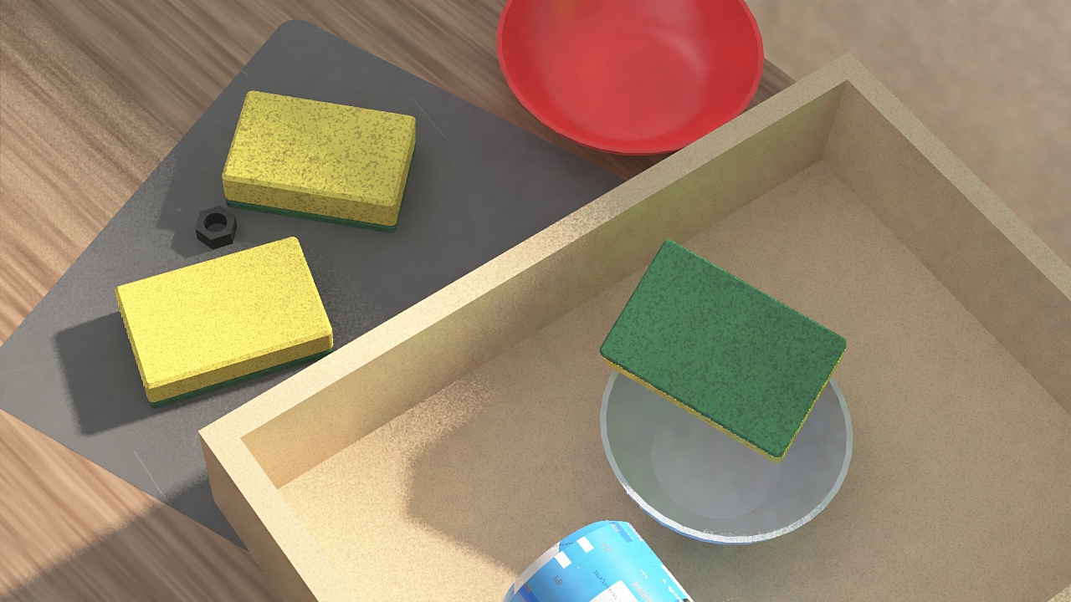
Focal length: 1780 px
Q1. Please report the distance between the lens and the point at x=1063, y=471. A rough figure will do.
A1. 36 inches.

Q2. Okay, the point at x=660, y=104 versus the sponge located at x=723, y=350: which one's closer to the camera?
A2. The sponge located at x=723, y=350.

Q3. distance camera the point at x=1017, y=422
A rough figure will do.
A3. 36 inches.

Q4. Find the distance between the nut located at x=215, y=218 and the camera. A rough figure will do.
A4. 38 inches.

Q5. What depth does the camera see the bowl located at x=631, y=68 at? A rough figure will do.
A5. 40 inches.

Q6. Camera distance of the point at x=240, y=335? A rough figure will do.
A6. 35 inches.

